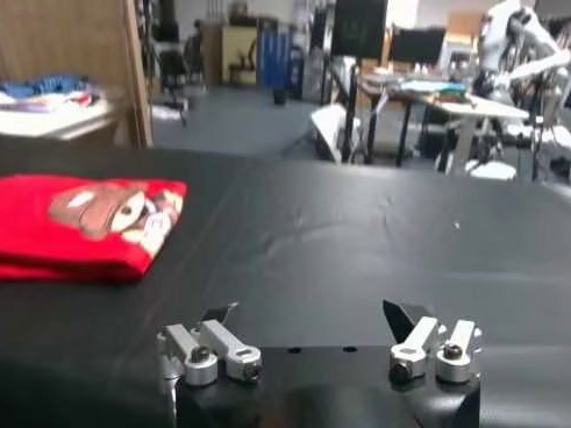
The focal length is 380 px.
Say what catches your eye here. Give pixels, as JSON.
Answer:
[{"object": "shirt", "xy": [43, 225]}]

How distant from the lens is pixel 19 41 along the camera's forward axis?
1.457 meters

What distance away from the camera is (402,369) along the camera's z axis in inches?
5.54

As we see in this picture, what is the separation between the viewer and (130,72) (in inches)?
60.52

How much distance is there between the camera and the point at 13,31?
1445 mm

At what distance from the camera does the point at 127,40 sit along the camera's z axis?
58.87 inches
